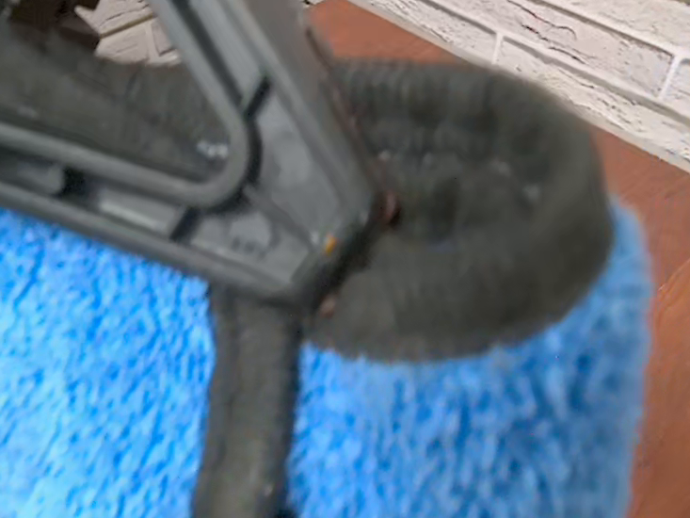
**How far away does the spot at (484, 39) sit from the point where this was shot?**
About 68.8 centimeters from the camera.

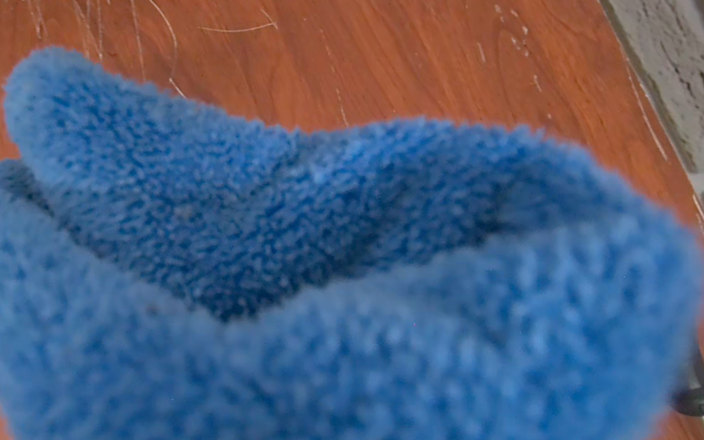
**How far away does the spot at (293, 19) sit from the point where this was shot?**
About 25.3 centimeters from the camera.

